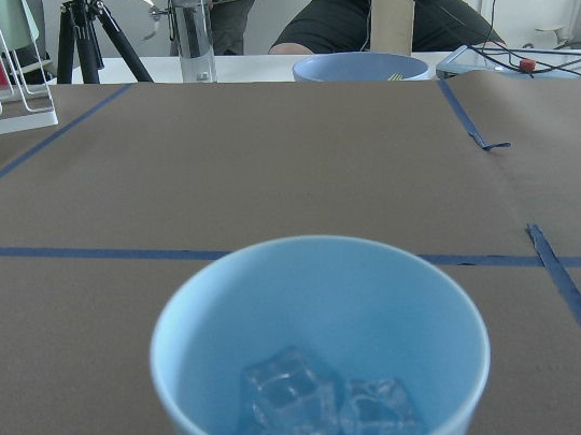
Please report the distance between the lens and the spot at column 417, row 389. About 14.9 cm.
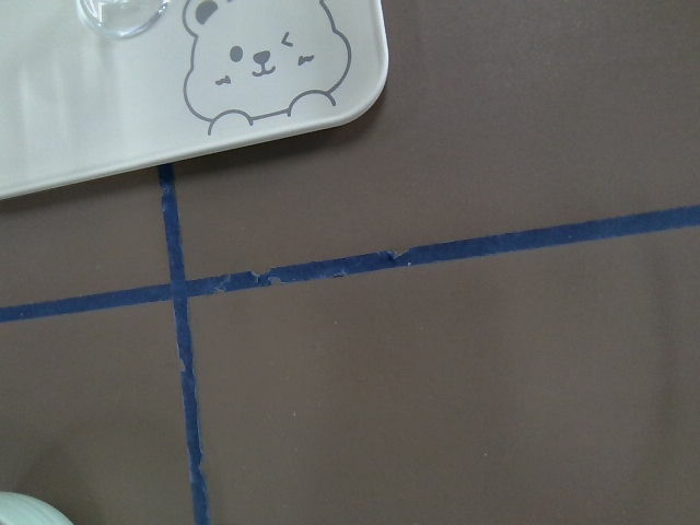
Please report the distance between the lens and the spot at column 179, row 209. About 30.5 cm.
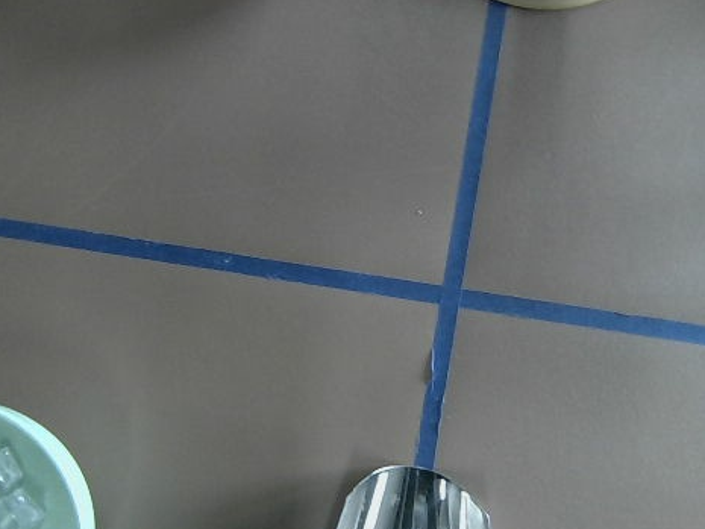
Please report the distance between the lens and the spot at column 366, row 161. About 37.0 cm.
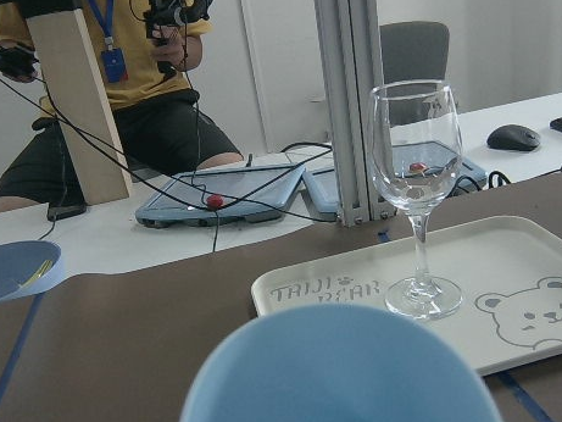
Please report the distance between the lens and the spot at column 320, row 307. About 23.3 cm.
